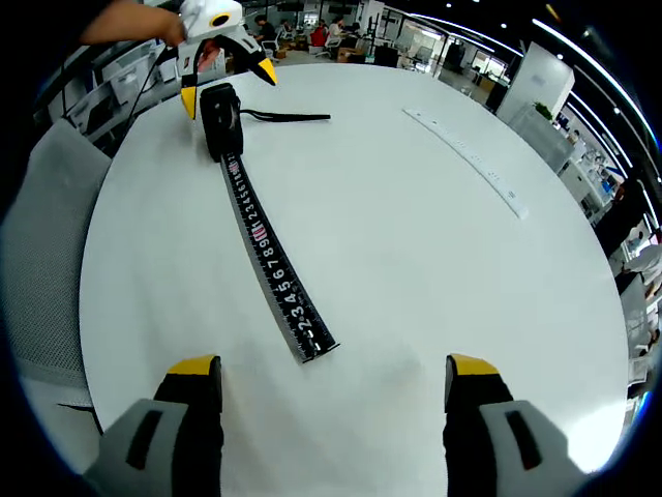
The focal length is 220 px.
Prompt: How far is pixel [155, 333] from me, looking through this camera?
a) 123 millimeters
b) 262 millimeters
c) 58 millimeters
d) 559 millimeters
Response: a)

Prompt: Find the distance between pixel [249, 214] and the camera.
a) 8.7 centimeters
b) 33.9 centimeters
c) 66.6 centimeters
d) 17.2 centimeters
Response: d)

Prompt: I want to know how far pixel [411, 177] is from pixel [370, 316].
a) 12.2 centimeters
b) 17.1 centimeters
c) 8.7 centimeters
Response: b)

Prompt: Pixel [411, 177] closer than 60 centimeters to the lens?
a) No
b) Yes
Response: b)

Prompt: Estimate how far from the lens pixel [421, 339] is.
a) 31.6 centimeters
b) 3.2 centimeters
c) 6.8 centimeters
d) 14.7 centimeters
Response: d)

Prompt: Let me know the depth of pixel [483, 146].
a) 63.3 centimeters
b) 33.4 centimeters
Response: b)

